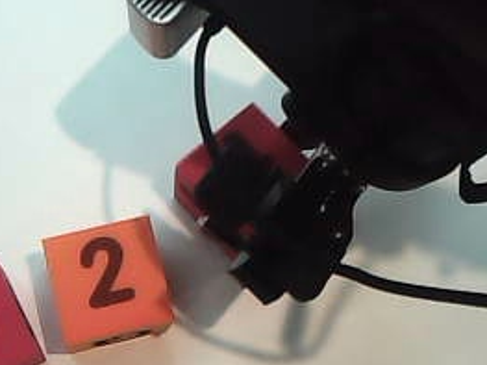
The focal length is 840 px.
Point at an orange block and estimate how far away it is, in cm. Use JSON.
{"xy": [108, 278], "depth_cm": 38.2}
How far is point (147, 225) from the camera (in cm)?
39.0
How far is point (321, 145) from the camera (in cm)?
32.1
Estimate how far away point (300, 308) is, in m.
0.433
